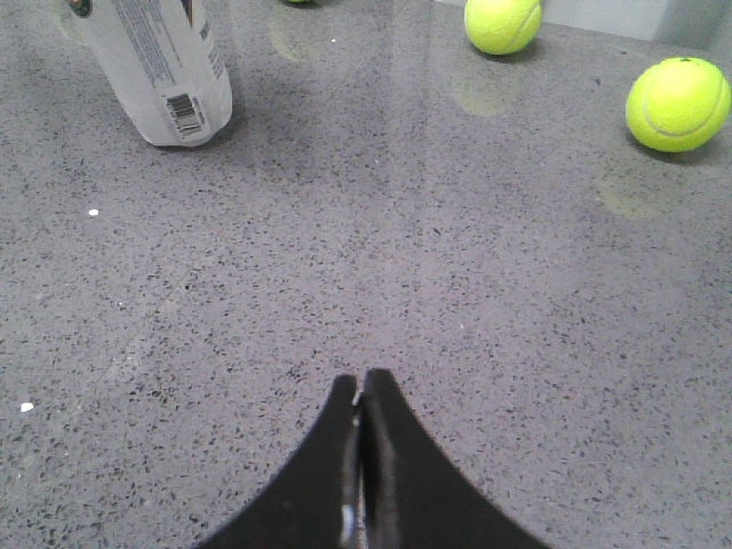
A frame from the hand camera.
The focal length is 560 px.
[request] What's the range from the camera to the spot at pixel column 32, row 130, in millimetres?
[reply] 403 mm
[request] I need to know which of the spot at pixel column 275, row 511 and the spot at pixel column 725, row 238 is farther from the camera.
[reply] the spot at pixel column 725, row 238
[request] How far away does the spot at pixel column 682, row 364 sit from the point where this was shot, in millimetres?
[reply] 291 mm
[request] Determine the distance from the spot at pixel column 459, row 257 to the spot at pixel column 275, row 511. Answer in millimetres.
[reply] 280 mm
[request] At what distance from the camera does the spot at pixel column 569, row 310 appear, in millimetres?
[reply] 313 mm
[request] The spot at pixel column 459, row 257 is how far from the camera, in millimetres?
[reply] 337 mm
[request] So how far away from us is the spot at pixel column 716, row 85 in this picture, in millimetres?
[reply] 385 mm
